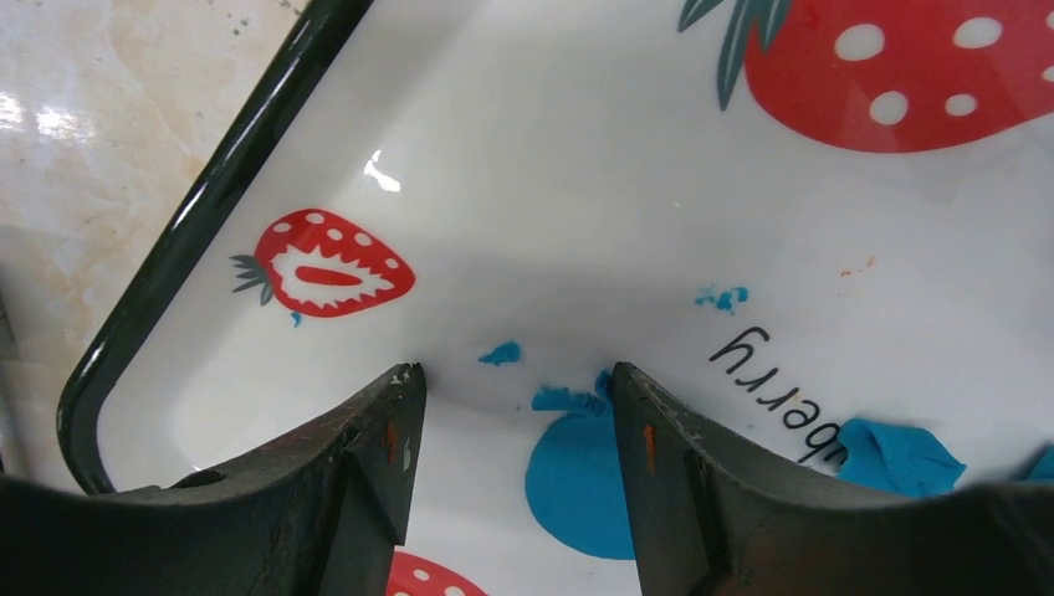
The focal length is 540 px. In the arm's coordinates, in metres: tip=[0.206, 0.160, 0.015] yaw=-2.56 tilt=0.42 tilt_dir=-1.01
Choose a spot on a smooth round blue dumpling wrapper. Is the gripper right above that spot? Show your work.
Smooth round blue dumpling wrapper: at (576, 497)
Spot straight below the gripper: (513, 372)
Error right in the image ≈ 0.019 m
Error up in the image ≈ -0.044 m
Image right, in the arm's axes = (cos(yaw), sin(yaw)) = (cos(-2.56), sin(-2.56)) = (-0.836, -0.549)
Image up, in the arm's axes = (-sin(yaw), cos(yaw)) = (0.549, -0.836)
Move = error right · image right + error up · image up = 0.019 · (-0.836, -0.549) + (-0.044) · (0.549, -0.836) = (-0.040, 0.026) m
New position = tip + move = (0.206, 0.160) + (-0.040, 0.026) = (0.166, 0.186) m
Distance to move = √((-0.040)² + 0.026²) = 0.048 m
Lined up (within 0.02 m)? 0.048 ≥ 0.02, so no
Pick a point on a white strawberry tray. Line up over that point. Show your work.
White strawberry tray: at (513, 189)
Spot straight below the gripper: (513, 372)
Error right in the image ≈ 0.000 m
Error up in the image ≈ 0.051 m
Image right, in the arm's axes = (cos(yaw), sin(yaw)) = (cos(-2.56), sin(-2.56)) = (-0.836, -0.549)
Image up, in the arm's axes = (-sin(yaw), cos(yaw)) = (0.549, -0.836)
Move = error right · image right + error up · image up = 0.000 · (-0.836, -0.549) + 0.051 · (0.549, -0.836) = (0.028, -0.043) m
New position = tip + move = (0.206, 0.160) + (0.028, -0.043) = (0.234, 0.117) m
Distance to move = √(0.028² + (-0.043)²) = 0.051 m
Already lined up (within 0.02 m)? 0.051 ≥ 0.02, so no
